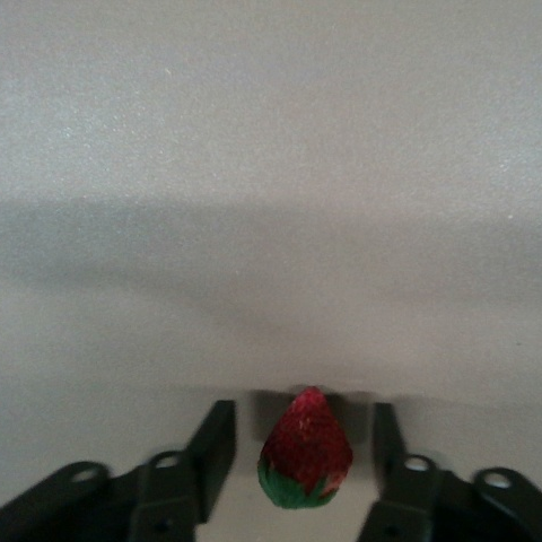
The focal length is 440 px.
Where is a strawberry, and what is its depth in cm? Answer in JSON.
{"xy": [306, 451], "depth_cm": 14.2}
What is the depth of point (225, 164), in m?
0.150
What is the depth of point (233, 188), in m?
0.152
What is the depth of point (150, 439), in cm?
17.0
